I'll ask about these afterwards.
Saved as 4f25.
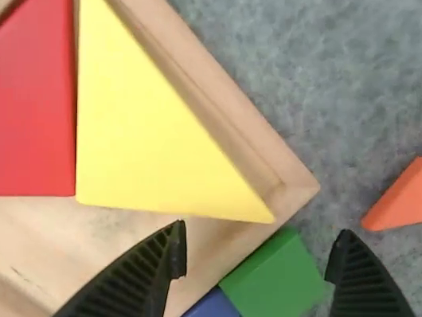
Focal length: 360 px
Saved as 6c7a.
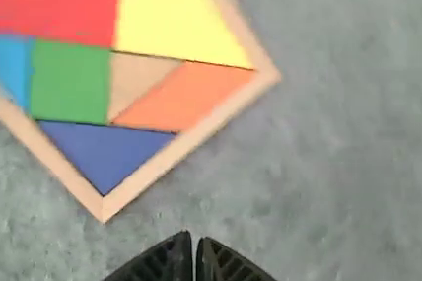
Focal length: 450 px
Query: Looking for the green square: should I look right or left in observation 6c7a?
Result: left
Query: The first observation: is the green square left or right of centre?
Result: right
